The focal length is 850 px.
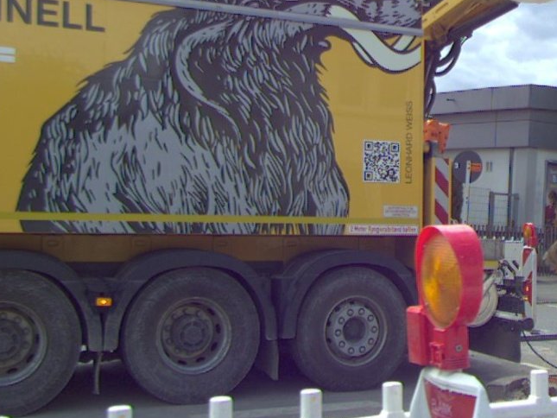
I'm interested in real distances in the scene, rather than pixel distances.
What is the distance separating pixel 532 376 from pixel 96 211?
12.0ft

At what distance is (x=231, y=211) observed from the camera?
7.03 m

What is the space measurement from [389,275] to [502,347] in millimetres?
6575

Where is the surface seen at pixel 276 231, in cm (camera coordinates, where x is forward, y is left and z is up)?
(750, -1, -19)

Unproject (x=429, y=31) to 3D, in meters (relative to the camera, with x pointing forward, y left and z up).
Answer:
(9.33, -1.68, 1.89)

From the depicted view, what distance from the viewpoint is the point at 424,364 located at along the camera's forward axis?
26.4 feet

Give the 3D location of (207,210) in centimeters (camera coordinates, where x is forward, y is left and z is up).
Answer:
(698, 54, -1)

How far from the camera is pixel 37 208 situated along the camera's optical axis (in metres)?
6.61

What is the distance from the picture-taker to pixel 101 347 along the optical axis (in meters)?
7.29

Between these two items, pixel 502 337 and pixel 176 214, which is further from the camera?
pixel 502 337

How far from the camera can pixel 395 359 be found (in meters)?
7.87

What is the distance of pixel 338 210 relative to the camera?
23.9ft

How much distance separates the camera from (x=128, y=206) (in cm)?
680

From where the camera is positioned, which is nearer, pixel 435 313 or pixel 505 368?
pixel 505 368

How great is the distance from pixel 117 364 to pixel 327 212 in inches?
102

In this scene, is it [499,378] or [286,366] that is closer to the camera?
[499,378]

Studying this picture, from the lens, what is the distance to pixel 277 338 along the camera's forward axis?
9.22 metres

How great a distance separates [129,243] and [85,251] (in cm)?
35

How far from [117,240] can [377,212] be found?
7.10ft

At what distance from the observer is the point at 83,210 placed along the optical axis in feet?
22.0

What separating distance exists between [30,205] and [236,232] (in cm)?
160

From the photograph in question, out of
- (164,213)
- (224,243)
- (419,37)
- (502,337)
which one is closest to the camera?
(164,213)

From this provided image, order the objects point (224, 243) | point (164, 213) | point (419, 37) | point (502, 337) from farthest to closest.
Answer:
point (419, 37), point (502, 337), point (224, 243), point (164, 213)
